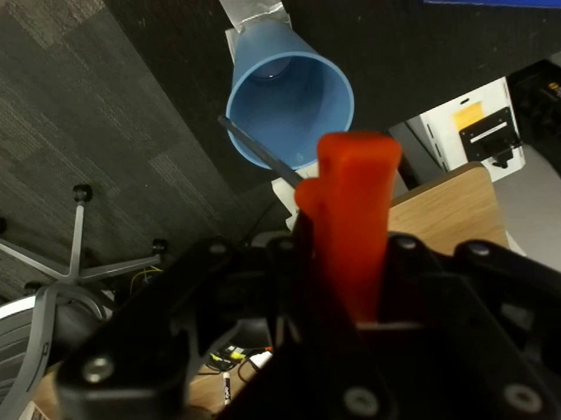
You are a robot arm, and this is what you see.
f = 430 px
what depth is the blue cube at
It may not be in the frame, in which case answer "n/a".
n/a

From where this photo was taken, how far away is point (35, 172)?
about 1.47 m

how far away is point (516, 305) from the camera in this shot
about 0.12 m

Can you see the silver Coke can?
no

